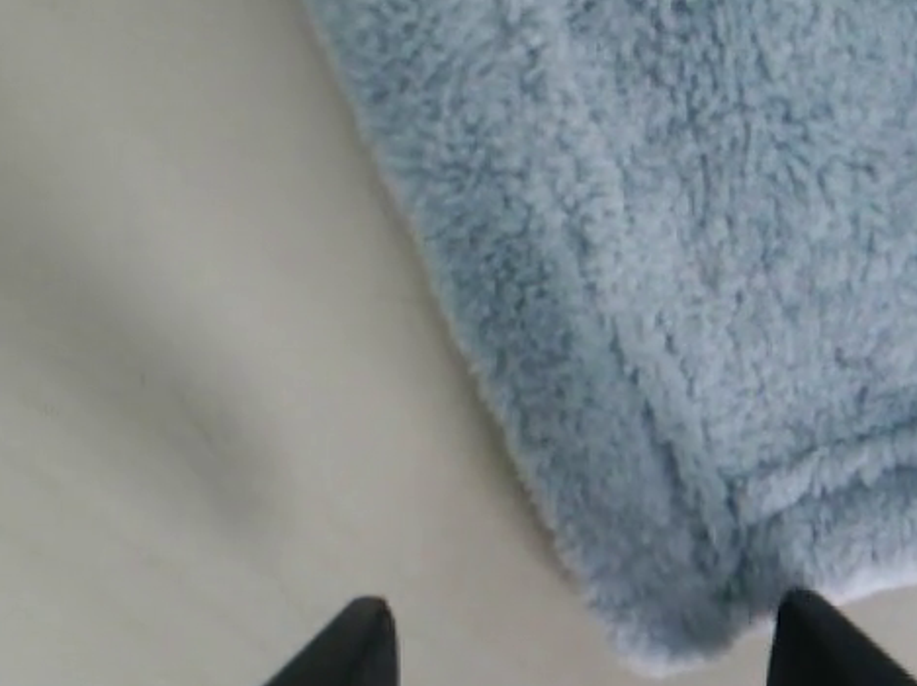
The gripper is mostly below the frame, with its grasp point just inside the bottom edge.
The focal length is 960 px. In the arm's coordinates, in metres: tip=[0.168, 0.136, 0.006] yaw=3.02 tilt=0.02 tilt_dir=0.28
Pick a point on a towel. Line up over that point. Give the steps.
Towel: pixel (824, 278)
Going straight down, the gripper lands at: (585, 635)
Gap right in the picture ≈ 0.025 m
Gap up in the picture ≈ 0.048 m
Picture right, in the arm's axes = (cos(yaw), sin(yaw)) = (cos(3.02), sin(3.02)) = (-0.993, 0.121)
Picture up, in the arm's axes = (-sin(yaw), cos(yaw)) = (-0.121, -0.993)
Move = gap right × picture right + gap up × picture up = 0.025 × (-0.993, 0.121) + 0.048 × (-0.121, -0.993) = (-0.031, -0.045) m
Goal = tip + move = (0.168, 0.136) + (-0.031, -0.045) = (0.137, 0.091) m
Distance to move = √((-0.031)² + (-0.045)²) = 0.055 m
Lined up before moving (within 0.02 m)? 0.055 ≥ 0.02, so no
